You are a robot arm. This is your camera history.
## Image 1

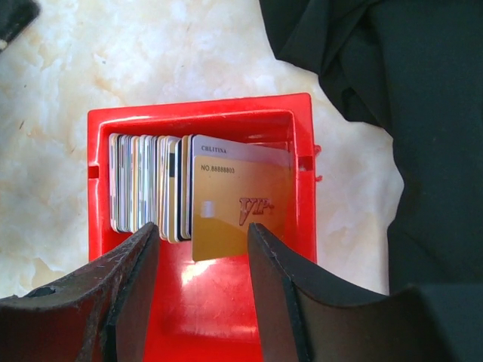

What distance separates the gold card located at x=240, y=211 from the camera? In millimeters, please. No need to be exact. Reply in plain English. Somewhere near 183 millimeters.
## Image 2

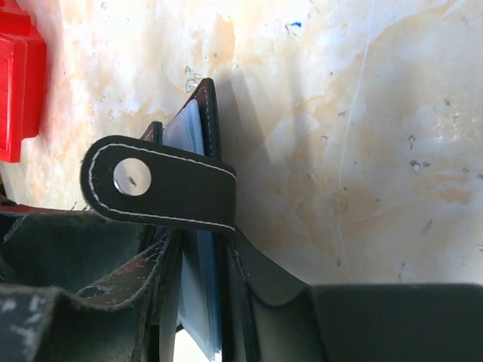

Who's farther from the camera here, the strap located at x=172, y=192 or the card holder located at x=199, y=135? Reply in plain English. That's the card holder.
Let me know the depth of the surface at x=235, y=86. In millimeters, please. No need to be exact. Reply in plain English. I'd say 137 millimeters.
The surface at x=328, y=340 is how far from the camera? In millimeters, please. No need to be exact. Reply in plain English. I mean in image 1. It's roughly 55 millimeters from the lens.
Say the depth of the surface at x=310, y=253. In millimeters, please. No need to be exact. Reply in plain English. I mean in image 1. The camera is 157 millimeters from the surface at x=310, y=253.
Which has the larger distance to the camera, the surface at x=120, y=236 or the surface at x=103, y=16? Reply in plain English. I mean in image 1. I think the surface at x=103, y=16.
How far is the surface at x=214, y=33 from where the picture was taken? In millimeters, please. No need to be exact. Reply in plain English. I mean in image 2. Around 139 millimeters.
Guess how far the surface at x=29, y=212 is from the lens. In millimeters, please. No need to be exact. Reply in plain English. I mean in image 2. That's 133 millimeters.
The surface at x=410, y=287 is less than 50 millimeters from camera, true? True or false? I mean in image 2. True
